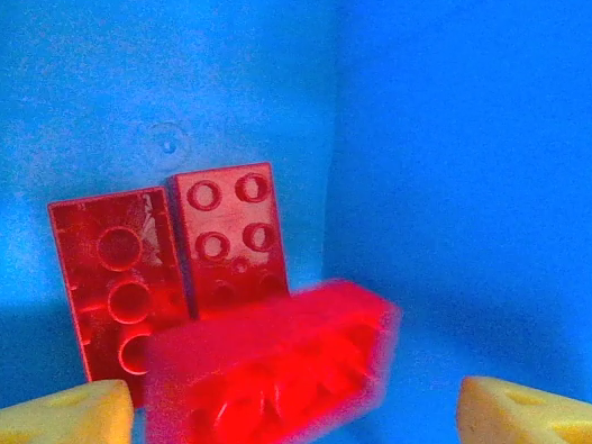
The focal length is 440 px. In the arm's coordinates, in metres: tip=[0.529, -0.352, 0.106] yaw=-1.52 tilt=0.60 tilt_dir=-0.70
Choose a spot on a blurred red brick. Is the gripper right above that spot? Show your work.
Blurred red brick: pixel (270, 400)
Going straight down, the gripper lands at: (272, 387)
Error right in the picture ≈ -0.001 m
Error up in the picture ≈ -0.003 m
Picture right, in the arm's axes = (cos(yaw), sin(yaw)) = (cos(-1.52), sin(-1.52)) = (0.051, -0.999)
Picture up, in the arm's axes = (-sin(yaw), cos(yaw)) = (0.999, 0.051)
Move = error right · picture right + error up · picture up = -0.001 · (0.051, -0.999) + (-0.003) · (0.999, 0.051) = (-0.003, 0.001) m
New position = tip + move = (0.529, -0.352) + (-0.003, 0.001) = (0.526, -0.351) m
Distance to move = √((-0.003)² + 0.001²) = 0.003 m
Lined up (within 0.02 m)? 0.003 < 0.02, so yes
